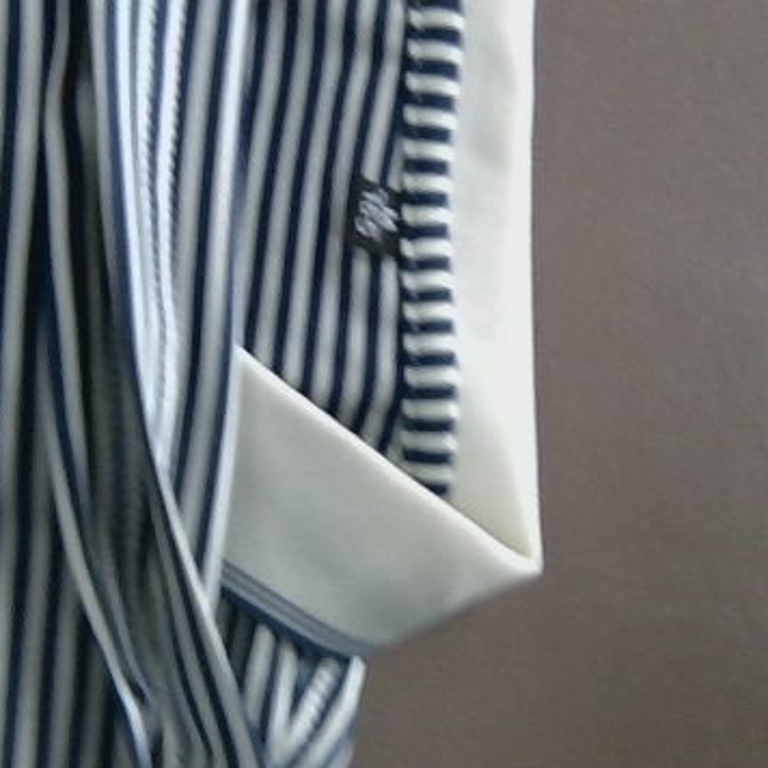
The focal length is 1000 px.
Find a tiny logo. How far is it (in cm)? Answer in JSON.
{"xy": [372, 218], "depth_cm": 20.2}
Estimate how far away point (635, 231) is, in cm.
23.3
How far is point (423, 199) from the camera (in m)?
0.206
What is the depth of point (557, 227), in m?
0.227
